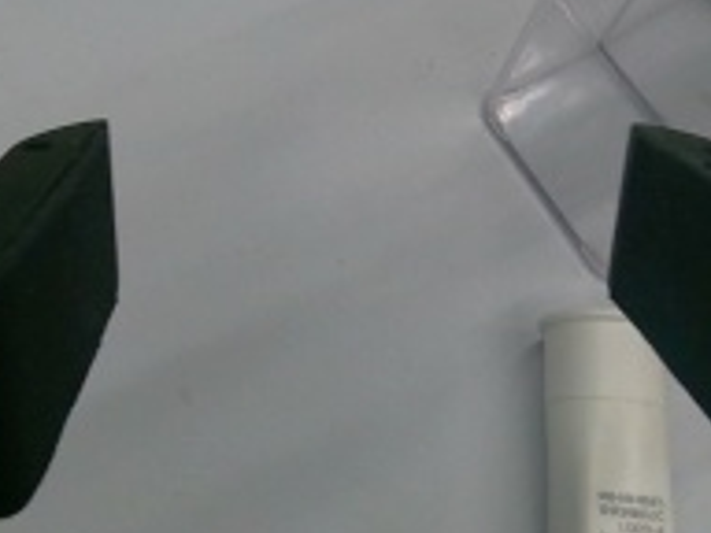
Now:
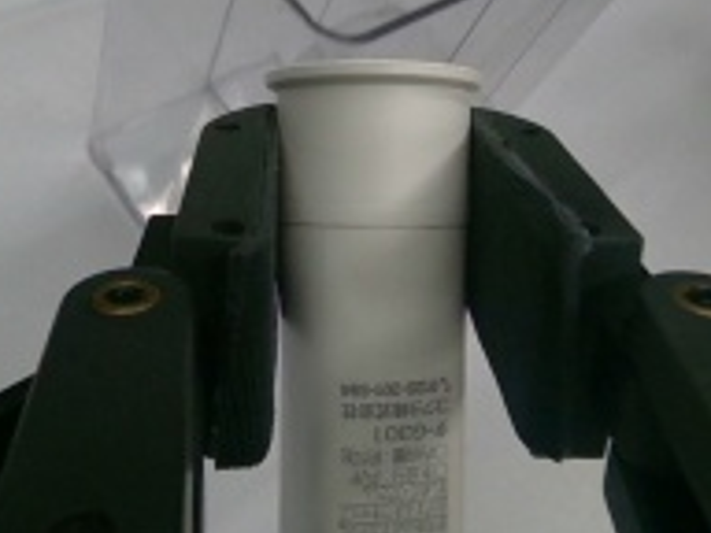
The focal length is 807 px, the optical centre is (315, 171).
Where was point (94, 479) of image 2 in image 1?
on the gripper
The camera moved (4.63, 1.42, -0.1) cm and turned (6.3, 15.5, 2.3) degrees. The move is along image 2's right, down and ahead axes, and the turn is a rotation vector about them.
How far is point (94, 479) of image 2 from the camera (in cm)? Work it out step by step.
In image 1: it moves with the camera, so can't triangulate
Depth by eye: about 5.3 cm
